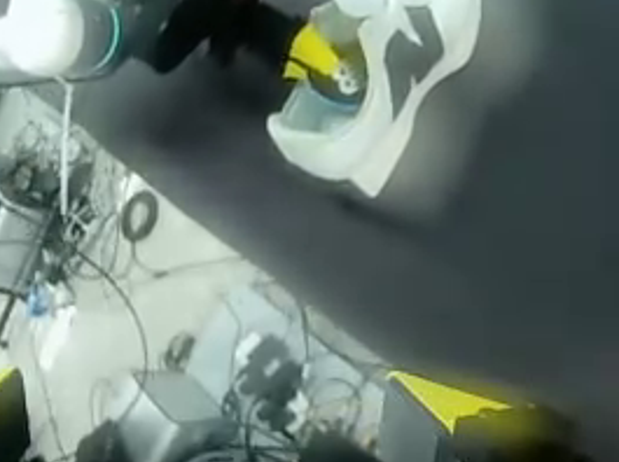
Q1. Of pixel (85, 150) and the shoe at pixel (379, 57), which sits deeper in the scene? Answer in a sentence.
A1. Comparing pixel (85, 150) with the shoe at pixel (379, 57), the object at greater depth is pixel (85, 150).

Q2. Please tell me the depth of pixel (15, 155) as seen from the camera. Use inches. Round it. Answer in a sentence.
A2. Seen from the camera, pixel (15, 155) lies at a depth of 93 inches.

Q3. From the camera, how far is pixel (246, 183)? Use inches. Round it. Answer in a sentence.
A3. Pixel (246, 183) sits 21 inches from the camera.

